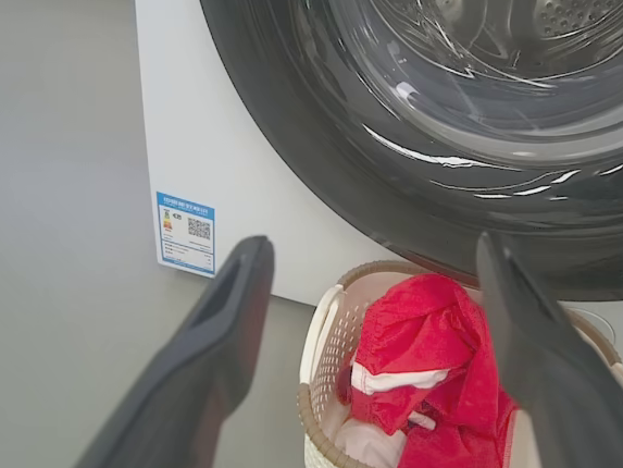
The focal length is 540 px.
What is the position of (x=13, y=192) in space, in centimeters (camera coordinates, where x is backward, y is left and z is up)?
(-80.5, 42.4, 6.2)

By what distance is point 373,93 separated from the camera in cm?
42.9

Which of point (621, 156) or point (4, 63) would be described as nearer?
point (621, 156)

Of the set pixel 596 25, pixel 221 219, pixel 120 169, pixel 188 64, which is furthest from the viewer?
pixel 120 169

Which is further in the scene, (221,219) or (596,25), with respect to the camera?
(221,219)

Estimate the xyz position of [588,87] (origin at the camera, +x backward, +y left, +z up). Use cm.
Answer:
(-40.3, -22.7, 11.8)

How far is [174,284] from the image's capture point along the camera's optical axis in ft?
2.335

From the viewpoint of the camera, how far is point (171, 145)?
56.4 cm

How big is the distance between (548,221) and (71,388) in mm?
508

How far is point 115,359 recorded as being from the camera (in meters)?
0.632

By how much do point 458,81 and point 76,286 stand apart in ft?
1.708

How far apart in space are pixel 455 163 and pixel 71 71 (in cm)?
87.6

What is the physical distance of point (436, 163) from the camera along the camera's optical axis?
0.443 metres

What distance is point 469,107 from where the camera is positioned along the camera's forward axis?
442 mm

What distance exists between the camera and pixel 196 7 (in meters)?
0.444

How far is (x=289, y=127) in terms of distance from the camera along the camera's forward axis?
1.485 ft

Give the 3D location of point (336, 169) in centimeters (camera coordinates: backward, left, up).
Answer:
(-46.8, -2.3, 5.7)

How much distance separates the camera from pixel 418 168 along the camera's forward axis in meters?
0.448

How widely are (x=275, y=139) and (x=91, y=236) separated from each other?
1.311 feet

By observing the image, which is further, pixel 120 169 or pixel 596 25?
pixel 120 169

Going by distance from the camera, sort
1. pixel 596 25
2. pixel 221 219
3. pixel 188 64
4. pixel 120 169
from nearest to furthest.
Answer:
pixel 596 25 < pixel 188 64 < pixel 221 219 < pixel 120 169

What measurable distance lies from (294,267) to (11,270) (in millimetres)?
356

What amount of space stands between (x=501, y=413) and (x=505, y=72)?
297 mm
